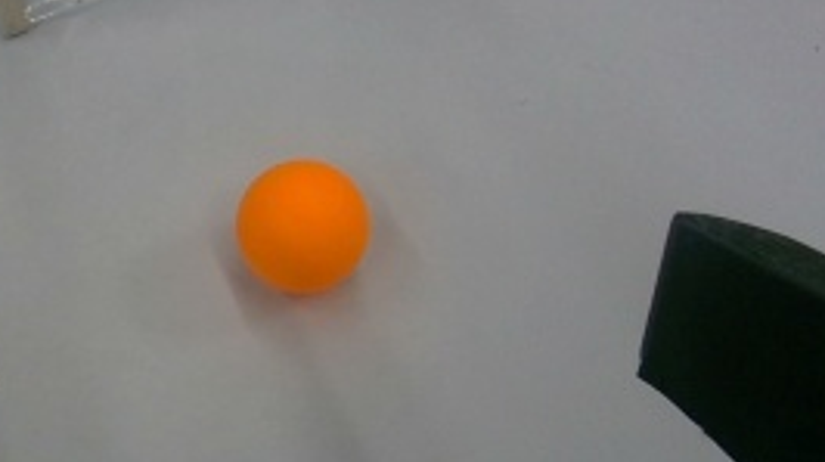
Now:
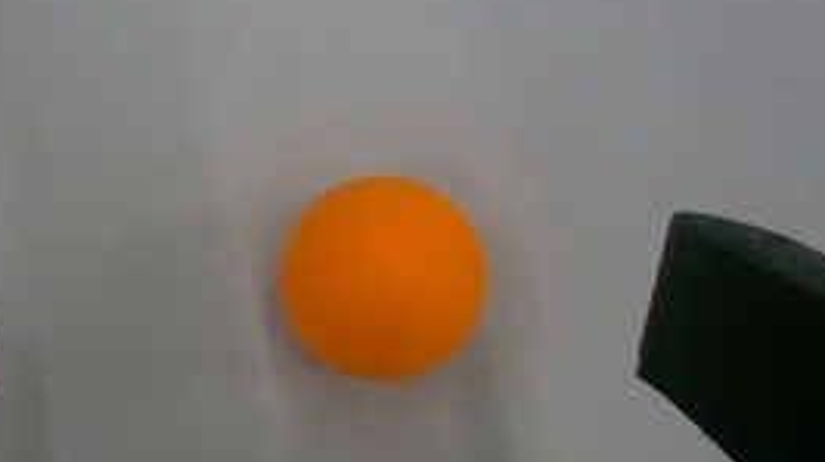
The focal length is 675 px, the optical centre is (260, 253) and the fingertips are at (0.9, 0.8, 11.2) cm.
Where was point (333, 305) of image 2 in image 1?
[274, 238]
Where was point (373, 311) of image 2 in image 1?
[300, 235]
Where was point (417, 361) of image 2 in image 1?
[330, 272]
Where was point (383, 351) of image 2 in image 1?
[310, 265]
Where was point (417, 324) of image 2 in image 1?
[328, 241]
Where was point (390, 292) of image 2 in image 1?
[308, 220]
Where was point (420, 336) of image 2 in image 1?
[332, 250]
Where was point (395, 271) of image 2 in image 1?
[309, 206]
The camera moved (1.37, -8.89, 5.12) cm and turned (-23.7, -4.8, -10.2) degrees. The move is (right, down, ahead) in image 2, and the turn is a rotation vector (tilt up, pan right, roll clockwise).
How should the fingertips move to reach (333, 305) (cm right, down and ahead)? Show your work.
In image 1: (274, 238)
Lens distortion: small
Corrected for the turn = (274, 238) rotated by (23.7, 4.8, 10.2) degrees = (365, -52)
Disparity in y = -52 - 305 = -357 px
Pixels from centre = -52 - 253 = -305 px
Depth = (focal length × move down - pixels from centre × move ahead) / disparity = (675 × (-8.89) - (-305) × 5.12) / (-357) = (-6000.75 - (-1561.6)) / (-357) = -4439.15 / (-357) = 12.4 cm
Right of the camera = (x - centre x) × depth / focal length = (333 - 260) × 12.4 / 675 = 1.3 cm
Down from the camera = (y - centre y) × depth / focal length = (305 - 253) × 12.4 / 675 = 1.0 cm
From the fingertips = (right, down, depth) - fingertips = (1.3, 1.0, 12.4) - (0.9, 0.8, 11.2) = (0.4, 0.2, 1.2) cm
Between the fingers? maybe
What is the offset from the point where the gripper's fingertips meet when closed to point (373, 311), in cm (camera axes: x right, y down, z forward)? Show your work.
In image 1: (300, 235)
Lens distortion: small
Corrected for the turn = (300, 235) rotated by (23.7, 4.8, 10.2) degrees = (395, -51)
Disparity in y = -51 - 311 = -362 px
Pixels from centre = -51 - 253 = -304 px
Depth = (focal length × move down - pixels from centre × move ahead) / disparity = (675 × (-8.89) - (-304) × 5.12) / (-362) = (-6000.75 - (-1556.48)) / (-362) = -4444.27 / (-362) = 12.3 cm
Right of the camera = (x - centre x) × depth / focal length = (373 - 260) × 12.3 / 675 = 2.1 cm
Down from the camera = (y - centre y) × depth / focal length = (311 - 253) × 12.3 / 675 = 1.1 cm
From the fingertips = (right, down, depth) - fingertips = (2.1, 1.1, 12.3) - (0.9, 0.8, 11.2) = (1.2, 0.3, 1.1) cm
Between the fingers? maybe
